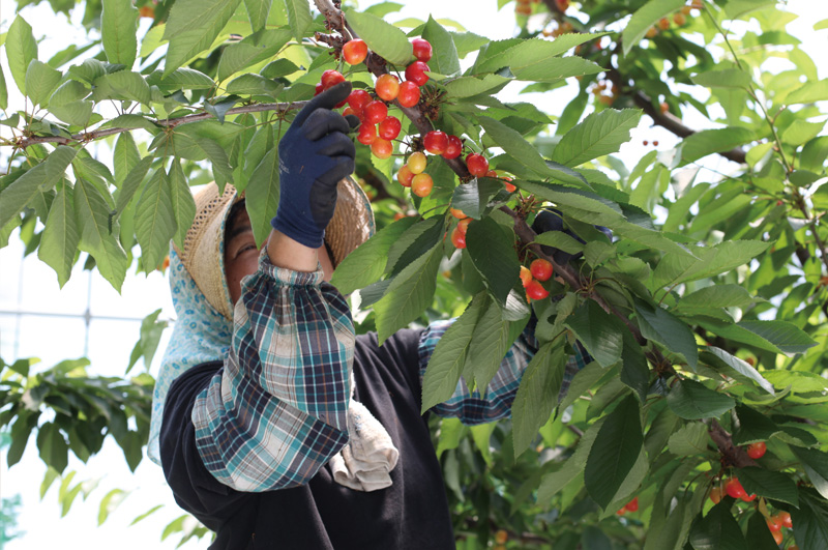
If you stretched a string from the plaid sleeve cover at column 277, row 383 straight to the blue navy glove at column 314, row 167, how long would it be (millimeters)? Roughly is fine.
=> 265 mm
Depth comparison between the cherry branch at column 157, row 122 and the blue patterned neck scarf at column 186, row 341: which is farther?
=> The blue patterned neck scarf
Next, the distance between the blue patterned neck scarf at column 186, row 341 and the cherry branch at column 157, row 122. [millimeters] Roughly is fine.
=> 552 mm
